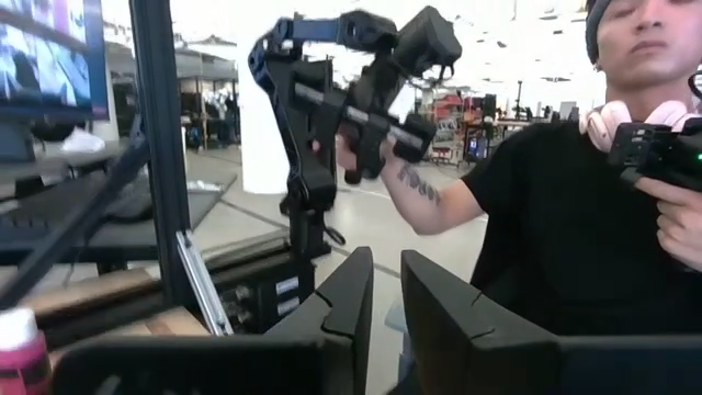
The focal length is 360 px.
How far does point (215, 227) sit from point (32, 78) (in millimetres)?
2353

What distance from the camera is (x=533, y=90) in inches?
181.97

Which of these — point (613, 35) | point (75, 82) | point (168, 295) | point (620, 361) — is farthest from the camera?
point (75, 82)

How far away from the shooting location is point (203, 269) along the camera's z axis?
0.469m

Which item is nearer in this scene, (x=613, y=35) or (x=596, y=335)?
(x=596, y=335)

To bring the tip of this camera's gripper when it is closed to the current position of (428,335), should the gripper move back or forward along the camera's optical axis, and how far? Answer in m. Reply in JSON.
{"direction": "back", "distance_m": 0.030}

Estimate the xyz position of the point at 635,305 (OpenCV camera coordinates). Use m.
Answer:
(0.372, 0.138, 0.464)

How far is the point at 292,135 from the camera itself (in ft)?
2.041

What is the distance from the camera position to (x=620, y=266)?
0.478 meters

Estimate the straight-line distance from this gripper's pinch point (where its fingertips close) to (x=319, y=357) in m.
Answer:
0.076

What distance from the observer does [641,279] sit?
46.4 centimetres

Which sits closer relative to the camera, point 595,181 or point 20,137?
point 595,181

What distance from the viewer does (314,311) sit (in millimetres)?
67

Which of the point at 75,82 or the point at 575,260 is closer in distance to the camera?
the point at 575,260

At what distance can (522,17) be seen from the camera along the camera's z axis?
4.448 meters

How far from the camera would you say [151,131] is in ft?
1.410

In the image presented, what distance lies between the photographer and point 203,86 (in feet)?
15.400

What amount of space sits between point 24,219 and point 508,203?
2.488ft

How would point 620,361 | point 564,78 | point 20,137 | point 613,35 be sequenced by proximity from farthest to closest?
point 564,78 → point 20,137 → point 613,35 → point 620,361

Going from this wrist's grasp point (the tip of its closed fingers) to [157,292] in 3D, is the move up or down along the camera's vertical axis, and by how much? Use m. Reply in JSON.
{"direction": "down", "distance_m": 0.110}

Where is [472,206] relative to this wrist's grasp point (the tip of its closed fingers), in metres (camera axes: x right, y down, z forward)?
(0.202, -0.008, 0.527)

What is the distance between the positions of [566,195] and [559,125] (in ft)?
0.420

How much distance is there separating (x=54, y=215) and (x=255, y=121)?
10.967 feet

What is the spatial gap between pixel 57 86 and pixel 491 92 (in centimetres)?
486.2

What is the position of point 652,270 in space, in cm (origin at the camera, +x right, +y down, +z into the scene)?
(39.4, 9.2, 46.4)

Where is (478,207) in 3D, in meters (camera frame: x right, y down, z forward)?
(0.224, 0.013, 0.639)

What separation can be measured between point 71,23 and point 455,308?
120.4cm
